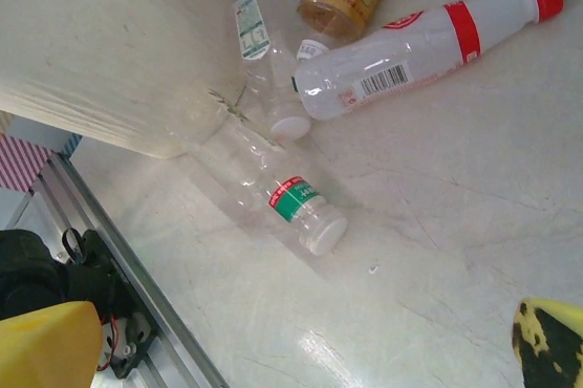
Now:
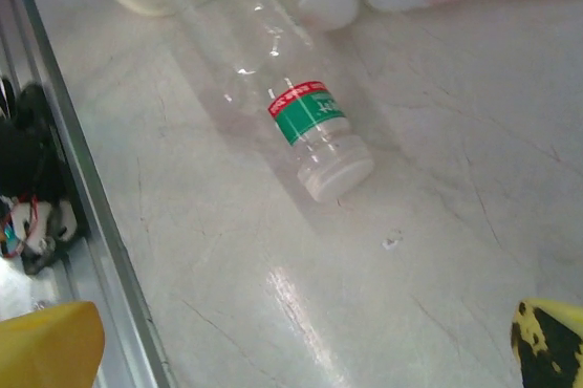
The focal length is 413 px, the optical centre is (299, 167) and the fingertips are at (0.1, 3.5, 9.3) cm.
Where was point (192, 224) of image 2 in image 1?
[237, 299]
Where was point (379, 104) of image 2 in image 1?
[340, 179]
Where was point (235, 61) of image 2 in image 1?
[240, 178]
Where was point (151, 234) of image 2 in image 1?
[208, 316]
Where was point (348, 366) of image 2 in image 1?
[369, 362]
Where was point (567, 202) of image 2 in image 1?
[470, 209]
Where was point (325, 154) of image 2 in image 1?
[312, 222]
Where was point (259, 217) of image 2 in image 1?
[283, 279]
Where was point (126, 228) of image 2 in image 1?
[188, 318]
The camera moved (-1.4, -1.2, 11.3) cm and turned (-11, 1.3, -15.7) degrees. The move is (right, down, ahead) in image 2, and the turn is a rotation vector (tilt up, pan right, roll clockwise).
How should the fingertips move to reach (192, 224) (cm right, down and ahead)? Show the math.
Match in image 1: (237, 299)
Lens distortion: small
Without the rotation = (237, 299) rotated by (11, -1.3, 15.7) degrees = (208, 195)
Disparity in y = 195 − 224 = -29 px
Pixels from centre = 195 − 167 = 28 px
Depth = (focal length × move down − pixels from centre × move ahead) ÷ disparity = (413 × (-1.2) − 28 × 11.3) ÷ (-29) = (-495.6 − 316.4) ÷ (-29) = -812 ÷ (-29) = 28.0 cm
Right of the camera = (x − centre x) × depth ÷ focal length = (192 − 299) × 28.0 ÷ 413 = -7.3 cm
Down from the camera = (y − centre y) × depth ÷ focal length = (224 − 167) × 28.0 ÷ 413 = 3.9 cm
Offset = (right, down, depth) − fingertips = (-7.3, 3.9, 28.0) − (0.1, 3.5, 9.3) = (-7.4, 0.4, 18.7) cm
Between the fingers? no
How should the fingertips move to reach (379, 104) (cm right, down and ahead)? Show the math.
Match in image 1: (340, 179)
Lens distortion: small
Without the rotation = (340, 179) rotated by (11, -1.3, 15.7) degrees = (337, 110)
Disparity in x = 337 − 379 = -42 px
Pixels from centre = 337 − 299 = 38 px
Depth = (focal length × move right − pixels from centre × move ahead) ÷ disparity = (413 × (-1.4) − 38 × 11.3) ÷ (-42) = (-578.2 − 429.4) ÷ (-42) = -1007.6 ÷ (-42) = 24.0 cm
Right of the camera = (x − centre x) × depth ÷ focal length = (379 − 299) × 24.0 ÷ 413 = 4.6 cm
Down from the camera = (y − centre y) × depth ÷ focal length = (104 − 167) × 24.0 ÷ 413 = -3.7 cm
Offset = (right, down, depth) − fingertips = (4.6, -3.7, 24.0) − (0.1, 3.5, 9.3) = (4.5, -7.2, 14.7) cm
Between the fingers? no
